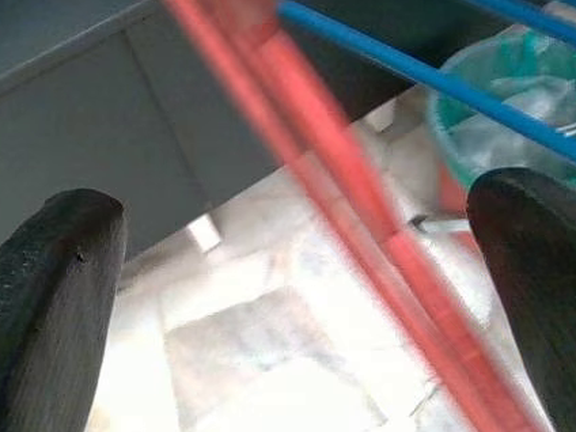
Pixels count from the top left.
Of the two, pixel x=64, y=199 and pixel x=218, y=370, the one nearest the camera is pixel x=64, y=199.
The distance between the lens and pixel x=290, y=315 is 33 in.
Of pixel x=87, y=79 and pixel x=514, y=57, nearest the camera position is pixel x=87, y=79.
Pixel x=485, y=144 sits 28 in from the camera.
The 3D distance between pixel x=218, y=370 and pixel x=87, y=79 comes to 19 in.
From the viewpoint of this photo, pixel x=516, y=91 is 30 in away.
The 3D distance between pixel x=516, y=91 and pixel x=64, y=199 comes to 30 in.
